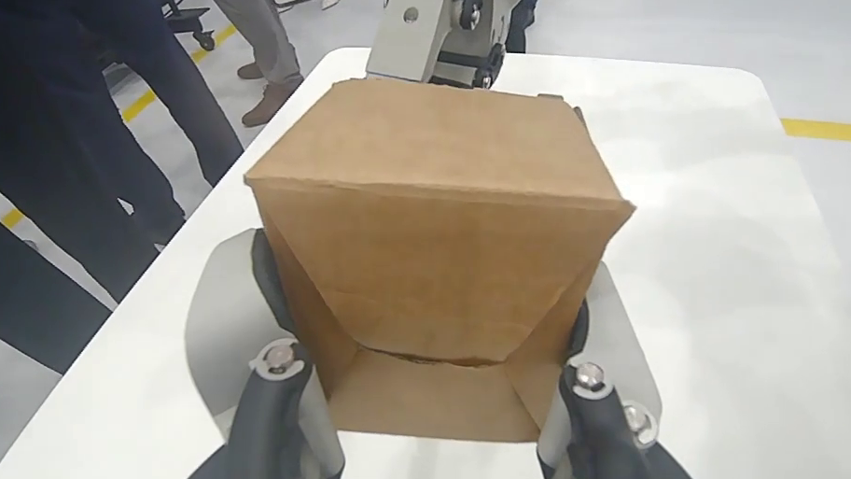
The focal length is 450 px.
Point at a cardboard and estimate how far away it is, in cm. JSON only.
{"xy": [439, 230], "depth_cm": 9.0}
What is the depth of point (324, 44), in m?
2.165
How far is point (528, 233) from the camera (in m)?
0.090
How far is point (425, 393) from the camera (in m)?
0.121
